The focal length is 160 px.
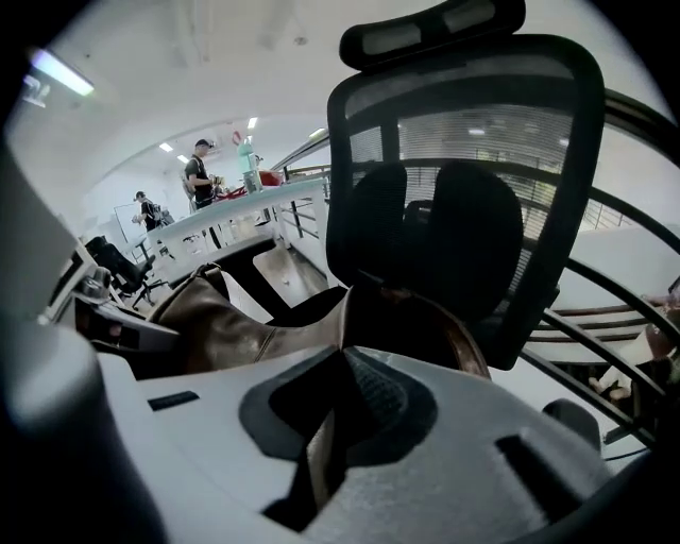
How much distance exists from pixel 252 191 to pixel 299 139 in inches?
173.85

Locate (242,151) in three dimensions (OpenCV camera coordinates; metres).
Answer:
(-0.429, -0.515, 0.544)

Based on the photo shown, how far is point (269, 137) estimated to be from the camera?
331.2 centimetres

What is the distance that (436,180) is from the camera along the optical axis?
0.198 m

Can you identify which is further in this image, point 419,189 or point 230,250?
point 230,250

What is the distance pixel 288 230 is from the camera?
2171 millimetres

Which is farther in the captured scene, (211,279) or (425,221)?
(211,279)

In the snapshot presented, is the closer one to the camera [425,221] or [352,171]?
[425,221]

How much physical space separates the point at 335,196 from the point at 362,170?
0.292 ft

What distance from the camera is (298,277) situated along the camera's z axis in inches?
54.54

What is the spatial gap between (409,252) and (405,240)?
0.070 feet

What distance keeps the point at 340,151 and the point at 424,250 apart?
277 mm

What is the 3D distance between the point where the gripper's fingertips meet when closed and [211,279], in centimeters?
28.1

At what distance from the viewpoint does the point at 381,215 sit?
283 mm

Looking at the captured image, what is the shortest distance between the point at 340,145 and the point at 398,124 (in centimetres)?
14.1

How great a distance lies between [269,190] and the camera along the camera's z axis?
0.611 m

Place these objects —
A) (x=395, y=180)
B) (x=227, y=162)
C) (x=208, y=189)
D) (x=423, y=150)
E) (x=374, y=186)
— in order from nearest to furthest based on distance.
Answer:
1. (x=423, y=150)
2. (x=395, y=180)
3. (x=374, y=186)
4. (x=208, y=189)
5. (x=227, y=162)

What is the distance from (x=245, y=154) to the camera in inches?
21.90

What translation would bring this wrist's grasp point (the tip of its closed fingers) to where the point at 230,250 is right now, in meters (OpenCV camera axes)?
(-0.235, -0.094, 0.202)

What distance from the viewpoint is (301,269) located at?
1495mm

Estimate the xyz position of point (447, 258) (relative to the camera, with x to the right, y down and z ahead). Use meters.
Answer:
(0.159, -0.015, 0.211)

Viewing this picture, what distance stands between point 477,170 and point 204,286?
0.435 meters

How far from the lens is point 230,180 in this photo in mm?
3694

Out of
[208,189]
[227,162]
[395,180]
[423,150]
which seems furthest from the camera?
[227,162]

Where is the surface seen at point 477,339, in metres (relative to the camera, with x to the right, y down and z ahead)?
(0.210, 0.109, 0.190)

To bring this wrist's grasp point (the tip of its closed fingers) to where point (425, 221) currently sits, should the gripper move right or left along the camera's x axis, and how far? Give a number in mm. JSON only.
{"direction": "right", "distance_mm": 138}
